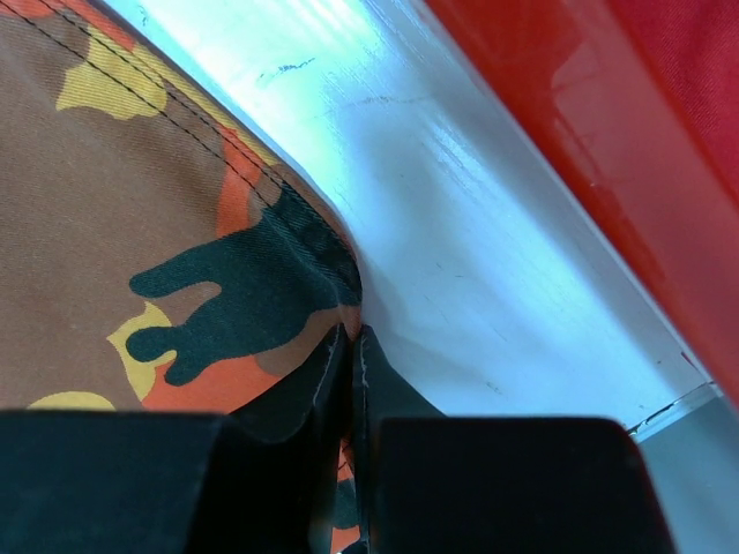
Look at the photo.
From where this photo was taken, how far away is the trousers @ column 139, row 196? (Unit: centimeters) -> That's 12.7 centimeters.
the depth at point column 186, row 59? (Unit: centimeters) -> Estimated at 11.3 centimeters.
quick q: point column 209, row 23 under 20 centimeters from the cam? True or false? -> true
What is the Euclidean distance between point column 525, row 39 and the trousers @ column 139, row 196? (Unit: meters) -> The distance is about 0.110 meters.
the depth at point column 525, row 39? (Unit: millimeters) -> The depth is 108 millimeters.
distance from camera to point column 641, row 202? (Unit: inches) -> Looks like 4.9 inches.
